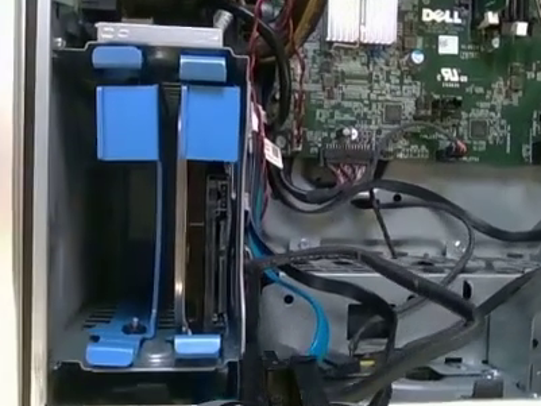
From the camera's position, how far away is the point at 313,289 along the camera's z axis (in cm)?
25.1

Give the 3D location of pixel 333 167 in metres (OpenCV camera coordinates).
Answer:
(0.039, -0.022, 0.335)

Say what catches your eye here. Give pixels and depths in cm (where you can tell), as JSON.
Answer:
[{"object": "disk", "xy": [208, 239], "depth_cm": 19.4}, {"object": "blue cable", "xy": [313, 309]}]

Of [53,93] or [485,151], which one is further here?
[485,151]

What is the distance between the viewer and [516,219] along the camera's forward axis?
0.374m

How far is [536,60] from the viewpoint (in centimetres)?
36.3

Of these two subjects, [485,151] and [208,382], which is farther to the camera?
[485,151]

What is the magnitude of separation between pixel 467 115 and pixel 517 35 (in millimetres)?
62

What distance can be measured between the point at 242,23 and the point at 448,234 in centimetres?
19.5

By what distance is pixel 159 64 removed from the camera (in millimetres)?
192

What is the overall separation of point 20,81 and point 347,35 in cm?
20.5

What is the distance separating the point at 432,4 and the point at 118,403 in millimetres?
303

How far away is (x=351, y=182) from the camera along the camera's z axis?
33.5cm

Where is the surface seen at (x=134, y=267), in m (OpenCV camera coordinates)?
(-0.084, 0.040, 0.322)

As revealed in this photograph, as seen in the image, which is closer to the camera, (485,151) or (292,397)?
(292,397)

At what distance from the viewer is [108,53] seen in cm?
17.9

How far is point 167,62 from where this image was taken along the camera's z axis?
7.57 inches

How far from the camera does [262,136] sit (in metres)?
0.271
